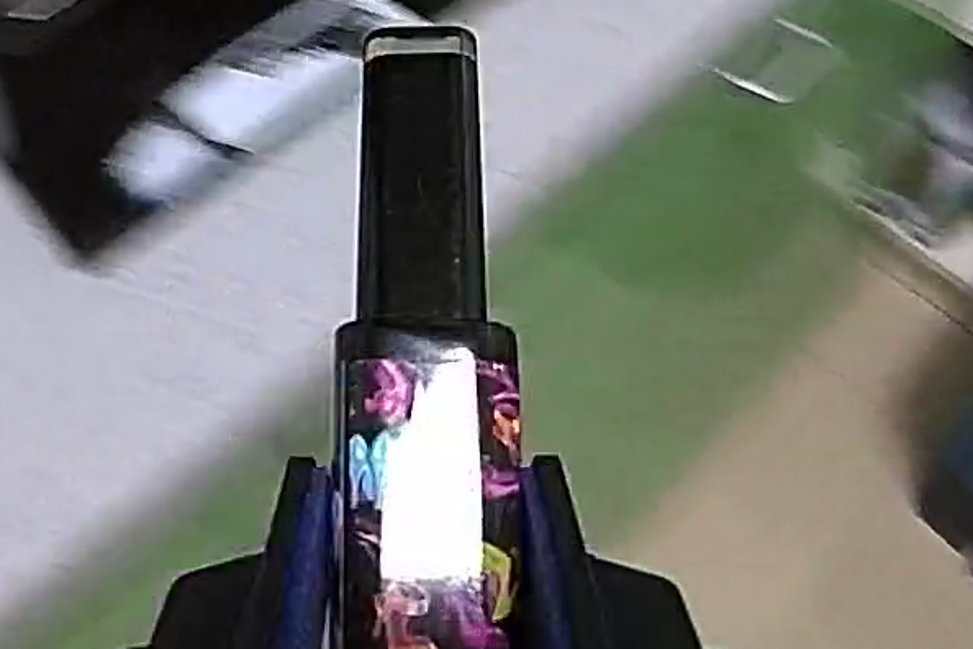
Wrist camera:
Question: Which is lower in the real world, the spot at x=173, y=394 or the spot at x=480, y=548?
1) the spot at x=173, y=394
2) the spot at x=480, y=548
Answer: 1

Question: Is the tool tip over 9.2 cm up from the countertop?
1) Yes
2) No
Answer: 1

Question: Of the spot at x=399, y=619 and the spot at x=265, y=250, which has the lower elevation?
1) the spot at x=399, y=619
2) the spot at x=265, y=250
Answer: 2

